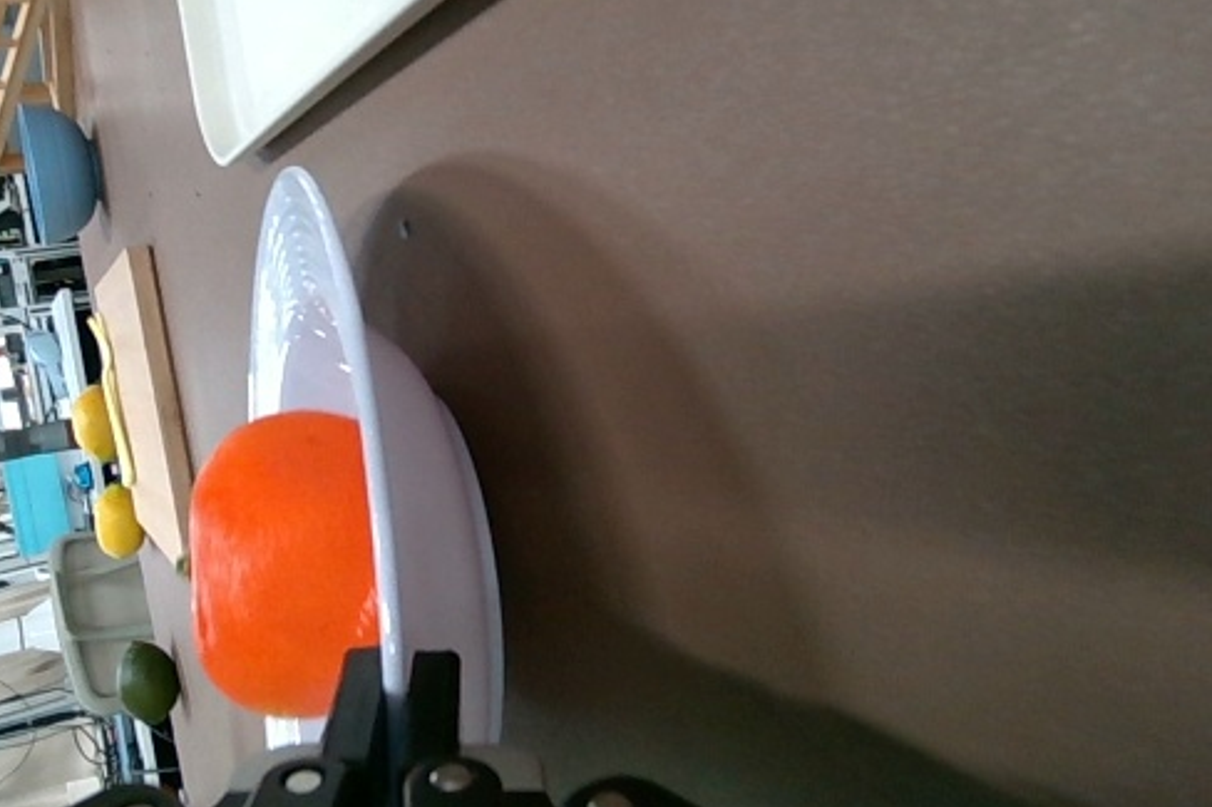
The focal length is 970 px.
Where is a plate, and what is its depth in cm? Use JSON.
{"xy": [321, 358], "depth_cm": 27.0}
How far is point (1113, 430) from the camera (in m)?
0.10
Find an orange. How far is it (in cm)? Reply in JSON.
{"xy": [281, 537], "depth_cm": 20.2}
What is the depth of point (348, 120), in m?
0.28
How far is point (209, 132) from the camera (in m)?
0.38
